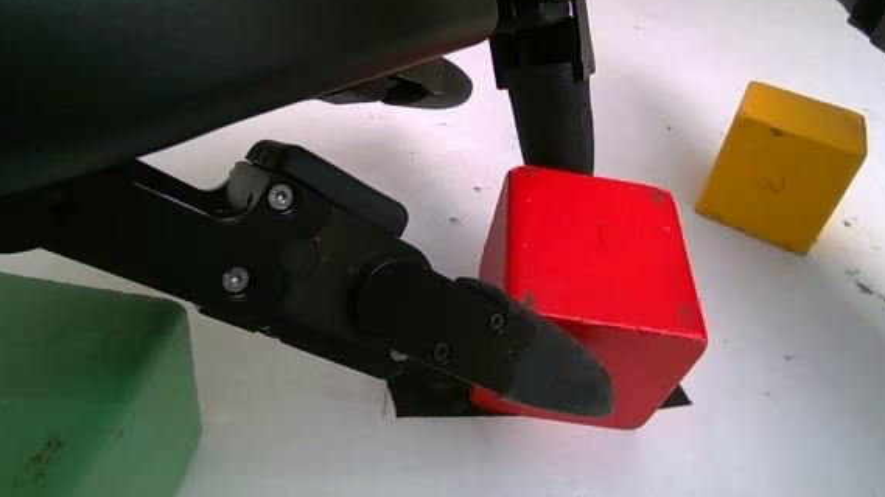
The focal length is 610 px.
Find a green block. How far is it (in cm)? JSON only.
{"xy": [75, 418], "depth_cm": 8.8}
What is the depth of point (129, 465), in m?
0.100
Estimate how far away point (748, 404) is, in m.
0.184
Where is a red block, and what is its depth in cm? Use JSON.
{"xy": [582, 247], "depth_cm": 15.3}
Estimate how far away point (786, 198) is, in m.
0.237
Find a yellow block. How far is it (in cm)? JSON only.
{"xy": [794, 152], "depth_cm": 22.8}
